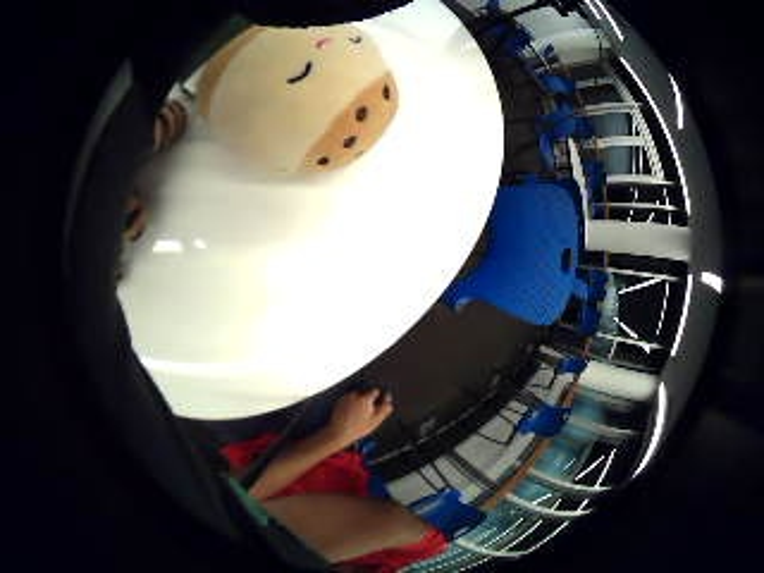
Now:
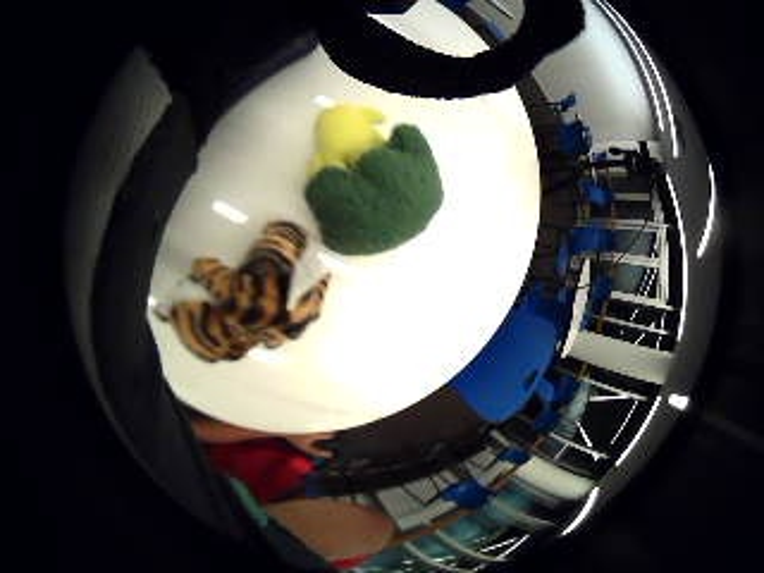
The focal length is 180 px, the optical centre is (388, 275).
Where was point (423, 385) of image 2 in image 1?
[434, 265]
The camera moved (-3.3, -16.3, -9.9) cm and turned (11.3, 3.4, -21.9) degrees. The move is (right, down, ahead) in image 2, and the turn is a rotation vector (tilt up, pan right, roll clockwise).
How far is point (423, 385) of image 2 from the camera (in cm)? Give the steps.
Same point in image 1: (434, 265)
Lens distortion: too large to triangulate
Estimated depth ~ 30.8 cm
